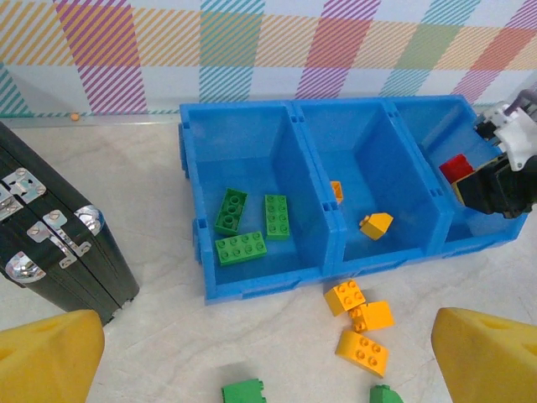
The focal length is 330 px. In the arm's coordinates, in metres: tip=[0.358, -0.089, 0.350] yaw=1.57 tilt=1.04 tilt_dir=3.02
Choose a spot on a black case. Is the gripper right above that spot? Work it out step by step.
Black case: pixel (59, 243)
Where the gripper would land: (208, 392)
Offset right in the image ≈ -0.110 m
Offset up in the image ≈ 0.072 m
Image right, in the arm's axes = (cos(yaw), sin(yaw)) = (cos(1.57), sin(1.57)) = (0.001, 1.000)
Image up, in the arm's axes = (-sin(yaw), cos(yaw)) = (-1.000, 0.001)
Move = offset right × image right + offset up × image up = -0.110 × (0.001, 1.000) + 0.072 × (-1.000, 0.001) = (-0.072, -0.110) m
New position = tip + move = (0.358, -0.089) + (-0.072, -0.110) = (0.286, -0.199) m
Length of the move = √((-0.072)² + (-0.110)²) = 0.131 m
Lined up (within 0.02 m)? 0.131 ≥ 0.02, so no
